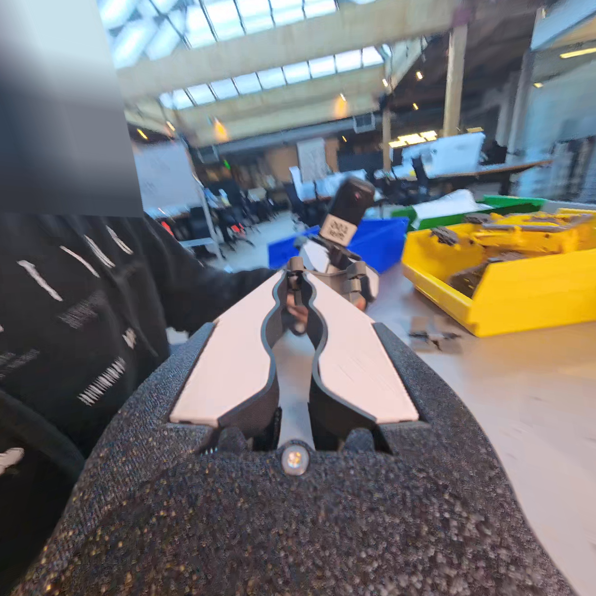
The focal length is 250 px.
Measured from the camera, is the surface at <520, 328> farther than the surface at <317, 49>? No
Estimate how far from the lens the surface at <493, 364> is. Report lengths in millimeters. About 279 mm
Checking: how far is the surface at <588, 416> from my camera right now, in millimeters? About 211 mm
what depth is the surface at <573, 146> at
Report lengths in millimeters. About 3989 mm
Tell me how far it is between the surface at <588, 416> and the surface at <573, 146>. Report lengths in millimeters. About 6154 mm
